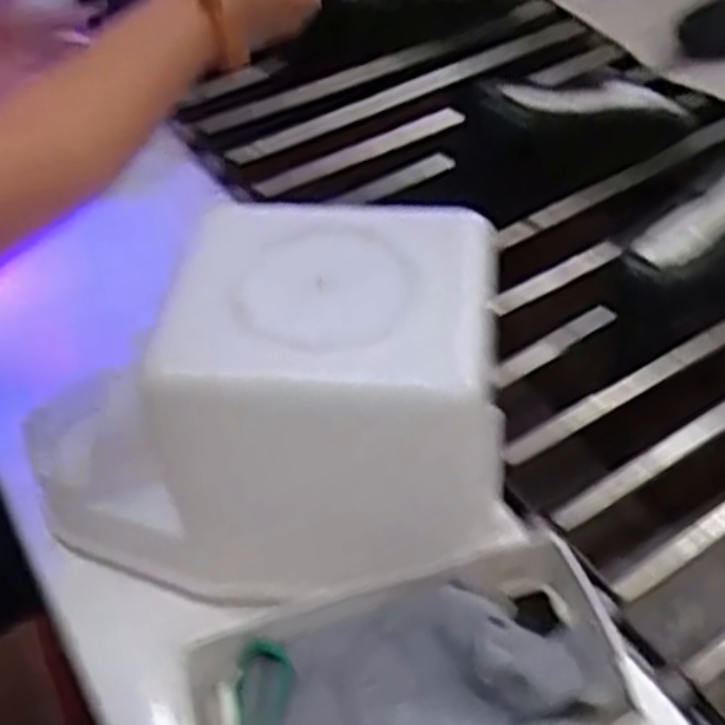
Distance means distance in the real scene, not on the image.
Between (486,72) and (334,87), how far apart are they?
0.519 feet

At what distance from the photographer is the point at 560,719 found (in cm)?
42.4

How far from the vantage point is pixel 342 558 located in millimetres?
503

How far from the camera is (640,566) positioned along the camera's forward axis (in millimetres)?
585

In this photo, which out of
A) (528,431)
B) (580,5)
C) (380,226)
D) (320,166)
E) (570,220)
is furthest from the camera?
(580,5)

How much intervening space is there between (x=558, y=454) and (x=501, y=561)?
6.64 inches

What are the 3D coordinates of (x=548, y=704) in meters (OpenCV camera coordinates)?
(0.079, 0.144, 0.432)

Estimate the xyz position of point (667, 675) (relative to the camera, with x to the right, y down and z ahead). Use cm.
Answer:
(15.7, 16.2, 52.3)

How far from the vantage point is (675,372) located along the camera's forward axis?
2.287ft

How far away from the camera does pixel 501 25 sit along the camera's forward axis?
1.080m

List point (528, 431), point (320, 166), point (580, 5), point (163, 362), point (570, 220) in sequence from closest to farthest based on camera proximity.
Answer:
point (163, 362), point (528, 431), point (570, 220), point (320, 166), point (580, 5)

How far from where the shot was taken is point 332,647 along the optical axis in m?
0.475

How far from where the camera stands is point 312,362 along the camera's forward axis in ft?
1.458

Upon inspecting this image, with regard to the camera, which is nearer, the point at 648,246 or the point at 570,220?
the point at 648,246

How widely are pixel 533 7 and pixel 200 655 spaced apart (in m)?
0.853

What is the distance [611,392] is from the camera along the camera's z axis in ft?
2.247

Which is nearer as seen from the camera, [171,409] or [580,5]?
[171,409]

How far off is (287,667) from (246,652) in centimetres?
2.4

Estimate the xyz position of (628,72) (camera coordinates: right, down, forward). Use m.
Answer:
(0.265, -0.289, 1.005)

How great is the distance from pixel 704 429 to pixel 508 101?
29.6cm

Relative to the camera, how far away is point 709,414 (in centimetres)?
66.3

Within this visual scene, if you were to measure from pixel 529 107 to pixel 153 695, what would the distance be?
0.507 metres
